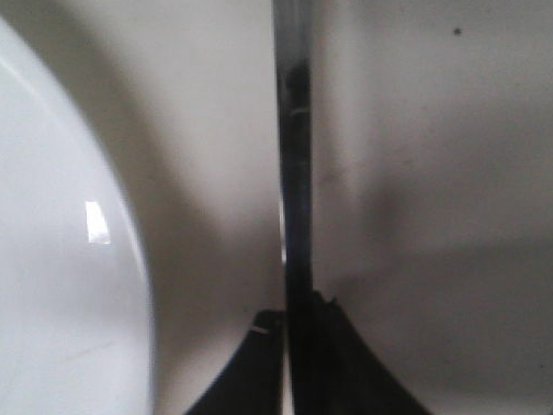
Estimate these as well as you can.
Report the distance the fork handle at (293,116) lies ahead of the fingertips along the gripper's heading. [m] About 0.022 meters.
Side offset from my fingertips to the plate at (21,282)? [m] 0.070 meters to the left.
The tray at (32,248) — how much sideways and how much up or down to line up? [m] 0.066 meters to the left, 0.014 meters up.
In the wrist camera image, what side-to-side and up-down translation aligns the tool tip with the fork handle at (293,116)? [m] 0.003 meters to the left, 0.046 meters up.
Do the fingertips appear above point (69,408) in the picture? Yes.
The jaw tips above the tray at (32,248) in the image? No.
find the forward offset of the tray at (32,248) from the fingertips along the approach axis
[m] About 0.022 meters.
